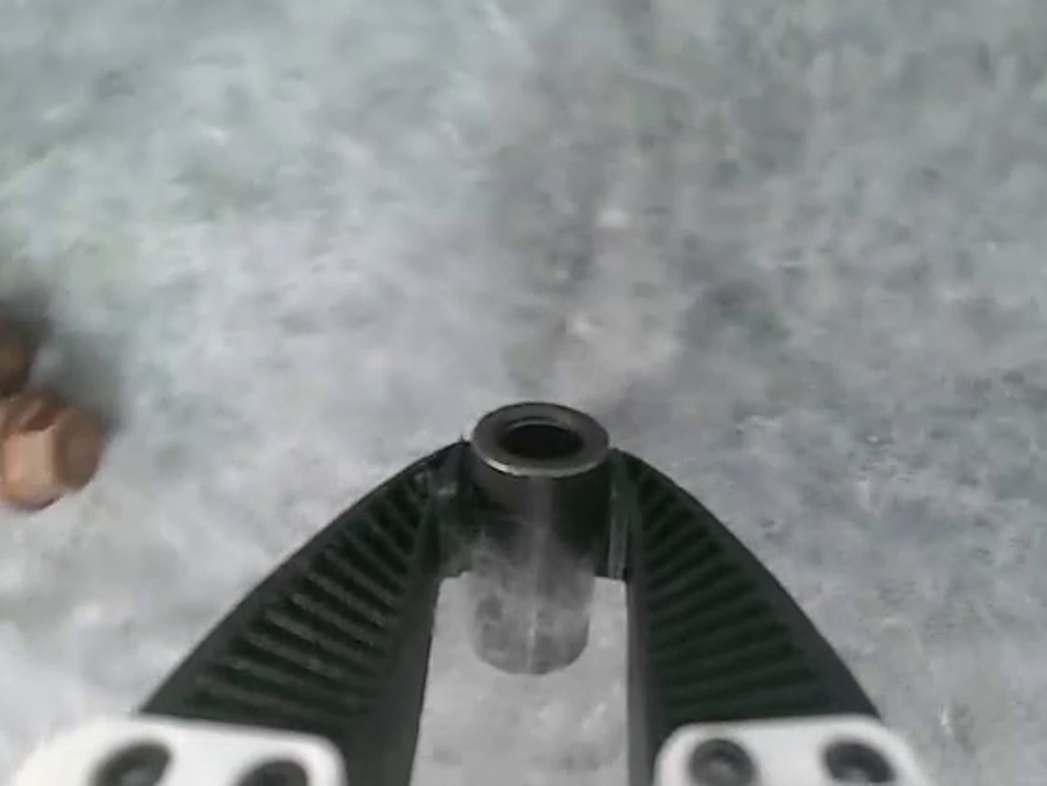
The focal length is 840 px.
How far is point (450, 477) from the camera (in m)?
0.12
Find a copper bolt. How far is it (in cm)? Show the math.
Position in the image: (36, 441)
Opposite edges: (8, 399), (52, 500)
Size in pixels = sqrt((52 - 8)^2 + (500 - 399)^2) = 110 px
Real size: about 1.8 cm
Depth = focal length * real size / size in pixels = 840 * 1.8 / 110 = 13.7 cm
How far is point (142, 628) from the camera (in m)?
0.16
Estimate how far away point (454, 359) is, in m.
0.14
